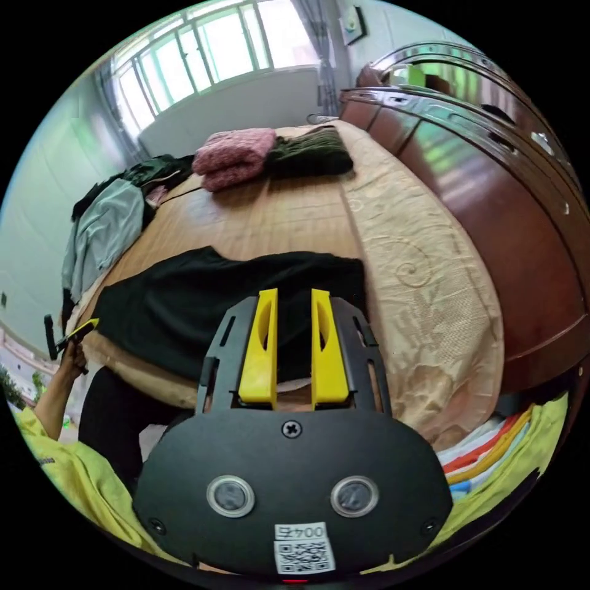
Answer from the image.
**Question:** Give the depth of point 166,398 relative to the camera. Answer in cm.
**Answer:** Somewhere near 34.3cm.

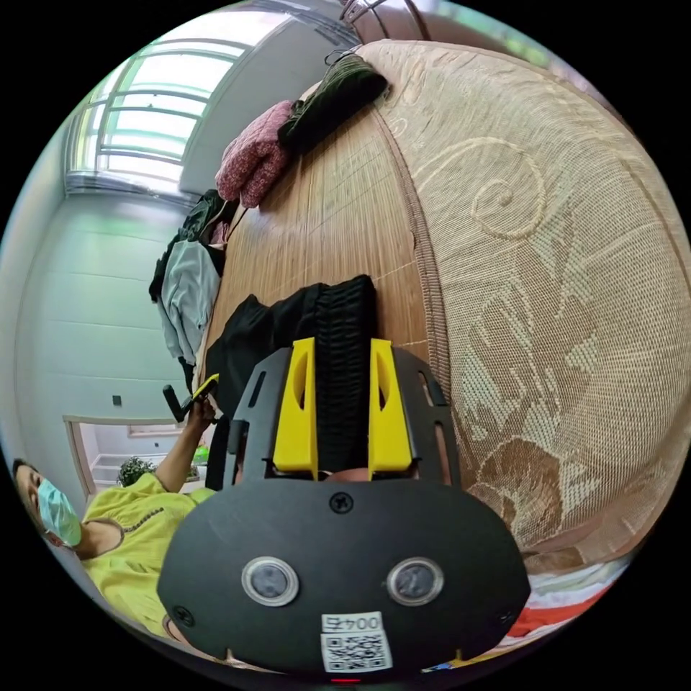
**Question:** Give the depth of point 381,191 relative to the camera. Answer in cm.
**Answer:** Somewhere near 31.0cm.

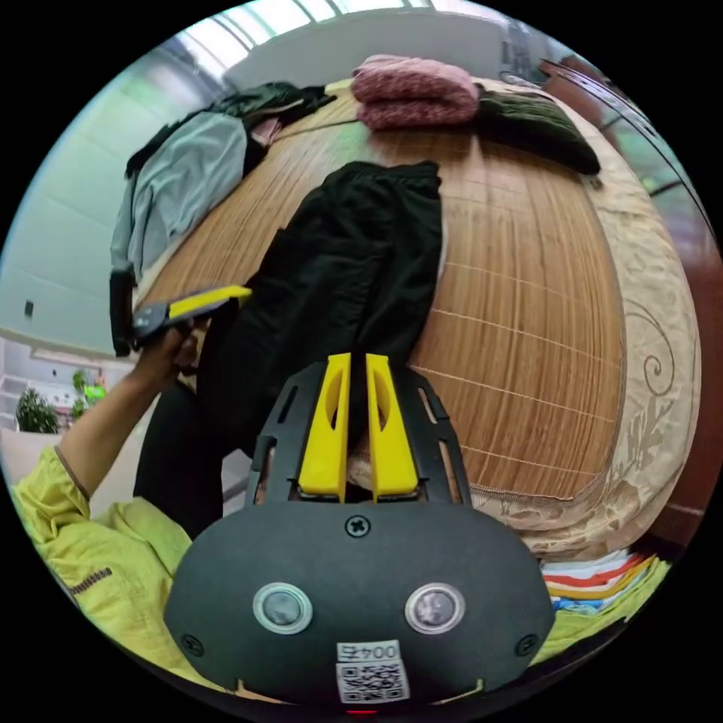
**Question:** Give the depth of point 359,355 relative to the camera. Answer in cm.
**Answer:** Somewhere near 31.3cm.

